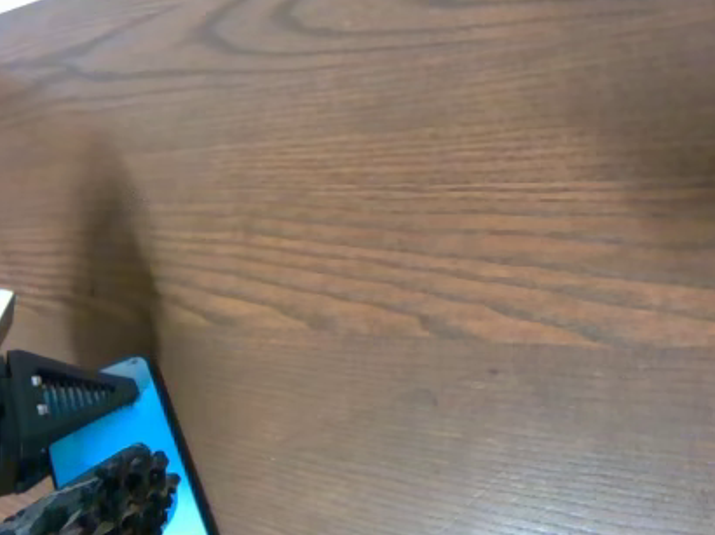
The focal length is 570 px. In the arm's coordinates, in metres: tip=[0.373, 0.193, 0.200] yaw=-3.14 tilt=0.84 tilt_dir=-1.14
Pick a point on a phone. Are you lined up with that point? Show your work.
Phone: pixel (143, 422)
Going straight down, the gripper lands at: (604, 462)
Error right in the image: about -0.298 m
Error up in the image: about 0.021 m
Image right, in the arm's axes = (cos(yaw), sin(yaw)) = (cos(-3.14), sin(-3.14)) = (-1.000, -0.002)
Image up, in the arm's axes = (-sin(yaw), cos(yaw)) = (0.002, -1.000)
Move = error right * image right + error up * image up = -0.298 * (-1.000, -0.002) + 0.021 * (0.002, -1.000) = (0.298, -0.020) m
New position = tip + move = (0.373, 0.193) + (0.298, -0.020) = (0.671, 0.173) m
Length of the move = sqrt(0.298^2 + (-0.020)^2) = 0.299 m
Lined up (within 0.02 m)? 0.299 >= 0.02, so no
